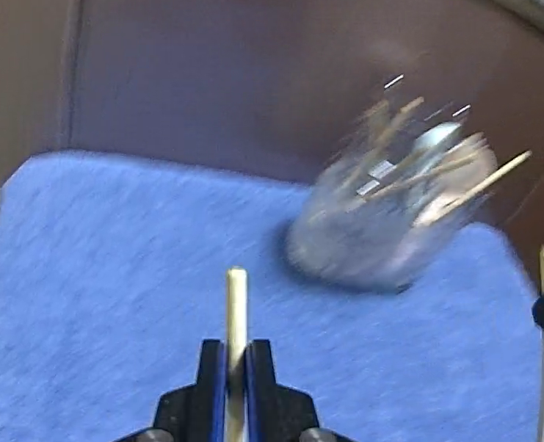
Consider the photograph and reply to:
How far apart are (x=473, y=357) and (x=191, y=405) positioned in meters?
0.393

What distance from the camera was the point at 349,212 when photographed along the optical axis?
1.174ft

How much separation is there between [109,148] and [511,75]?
0.431 metres

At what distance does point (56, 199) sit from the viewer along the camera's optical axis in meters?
0.369

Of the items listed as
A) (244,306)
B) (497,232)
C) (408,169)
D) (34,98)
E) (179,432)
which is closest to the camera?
(179,432)

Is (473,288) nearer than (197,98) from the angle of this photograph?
No

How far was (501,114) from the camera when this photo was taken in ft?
1.488

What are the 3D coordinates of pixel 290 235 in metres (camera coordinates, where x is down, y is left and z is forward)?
(0.013, -0.017, 0.421)

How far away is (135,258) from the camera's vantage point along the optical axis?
35.6cm

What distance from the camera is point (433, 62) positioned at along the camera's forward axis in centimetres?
40.1

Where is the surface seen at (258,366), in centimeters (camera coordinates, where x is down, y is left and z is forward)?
(3.6, 0.3, 10.8)

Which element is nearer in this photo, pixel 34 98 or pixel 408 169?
pixel 408 169

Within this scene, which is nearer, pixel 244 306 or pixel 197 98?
pixel 244 306

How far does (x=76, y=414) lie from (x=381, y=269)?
285 mm

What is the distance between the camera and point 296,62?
39.2 cm

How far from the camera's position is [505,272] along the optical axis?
1.709ft

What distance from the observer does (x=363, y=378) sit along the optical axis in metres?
0.348

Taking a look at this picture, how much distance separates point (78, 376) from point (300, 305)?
0.191 metres

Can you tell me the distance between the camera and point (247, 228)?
0.424 meters

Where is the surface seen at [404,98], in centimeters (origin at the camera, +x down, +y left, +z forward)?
(-12.3, -13.5, 43.0)

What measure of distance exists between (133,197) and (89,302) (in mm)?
123

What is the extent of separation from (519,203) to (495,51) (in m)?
0.251

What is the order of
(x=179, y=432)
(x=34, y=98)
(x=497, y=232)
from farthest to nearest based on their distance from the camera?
1. (x=497, y=232)
2. (x=34, y=98)
3. (x=179, y=432)
